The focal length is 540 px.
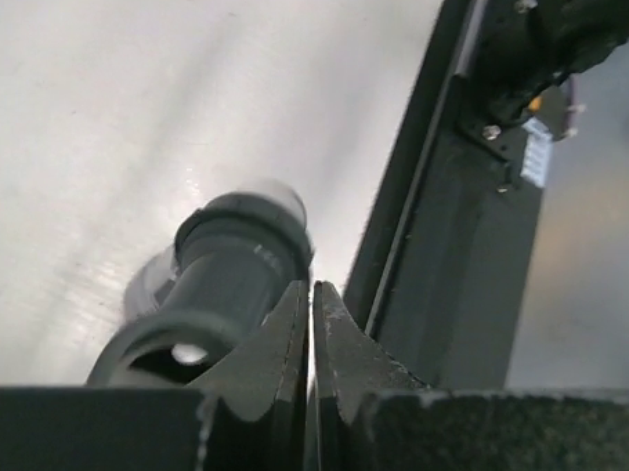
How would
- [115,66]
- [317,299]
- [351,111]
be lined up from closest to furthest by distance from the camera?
[317,299], [115,66], [351,111]

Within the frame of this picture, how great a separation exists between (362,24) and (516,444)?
19.41 inches

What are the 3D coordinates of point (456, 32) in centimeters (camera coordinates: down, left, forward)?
(-20.2, -14.2, 53.6)

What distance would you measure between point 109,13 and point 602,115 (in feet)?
1.724

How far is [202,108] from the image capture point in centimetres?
39.4

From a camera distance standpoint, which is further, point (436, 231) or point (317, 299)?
point (436, 231)

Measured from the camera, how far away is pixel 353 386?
0.262ft

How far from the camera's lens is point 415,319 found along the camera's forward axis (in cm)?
43.4

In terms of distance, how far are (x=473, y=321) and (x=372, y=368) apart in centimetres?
39.4

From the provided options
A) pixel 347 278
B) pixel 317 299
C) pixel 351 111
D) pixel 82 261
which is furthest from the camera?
pixel 351 111

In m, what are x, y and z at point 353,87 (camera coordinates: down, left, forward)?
(-0.126, -0.033, 0.461)

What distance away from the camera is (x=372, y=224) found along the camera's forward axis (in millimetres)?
443

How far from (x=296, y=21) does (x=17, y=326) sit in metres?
0.311

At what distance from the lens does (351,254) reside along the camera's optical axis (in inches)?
16.73

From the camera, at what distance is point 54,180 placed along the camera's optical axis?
13.34 inches

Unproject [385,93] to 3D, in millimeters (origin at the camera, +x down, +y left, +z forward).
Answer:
(-125, -62, 476)

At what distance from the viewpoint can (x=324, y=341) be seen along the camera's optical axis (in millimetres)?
101

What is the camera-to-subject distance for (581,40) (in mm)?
433

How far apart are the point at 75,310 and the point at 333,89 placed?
263 millimetres

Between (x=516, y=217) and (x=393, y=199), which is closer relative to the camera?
(x=393, y=199)

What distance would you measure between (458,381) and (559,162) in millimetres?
267

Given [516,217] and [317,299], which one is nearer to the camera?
[317,299]

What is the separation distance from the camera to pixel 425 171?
1.565 ft
